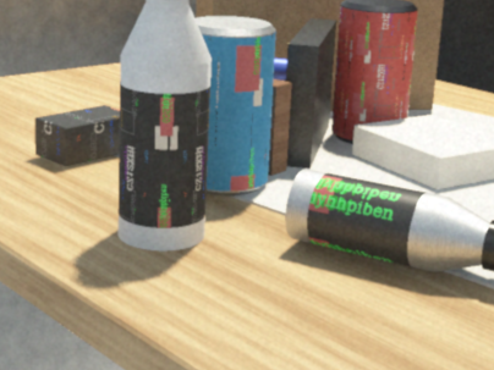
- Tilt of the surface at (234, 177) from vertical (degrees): 0
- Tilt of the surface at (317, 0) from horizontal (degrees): 90
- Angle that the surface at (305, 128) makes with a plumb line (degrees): 0
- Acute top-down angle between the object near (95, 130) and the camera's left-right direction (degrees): 47
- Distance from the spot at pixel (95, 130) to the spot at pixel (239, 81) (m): 0.15
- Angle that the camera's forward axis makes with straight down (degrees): 72
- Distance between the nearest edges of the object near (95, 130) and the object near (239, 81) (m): 0.07
